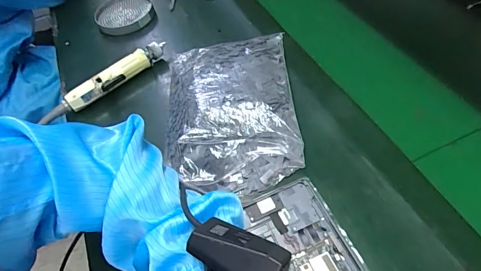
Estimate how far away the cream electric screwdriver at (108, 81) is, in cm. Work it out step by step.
Edge pixels: (67, 104), (165, 42)
True size across the view ≈ 18.6 cm
Size in pixels = √((165 − 67)² + (104 − 42)²) = 116 px
Focal length ≈ 340 px
Depth = focal length × true size / size in pixels = 340 × 18.6 / 116 = 54.5 cm
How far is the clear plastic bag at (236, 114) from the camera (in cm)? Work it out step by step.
Edge pixels: (242, 40), (241, 196)
True size across the view ≈ 22.2 cm
Size in pixels = √((242 − 241)² + (196 − 40)²) = 156 px
Depth = focal length × true size / size in pixels = 340 × 22.2 / 156 = 48.4 cm
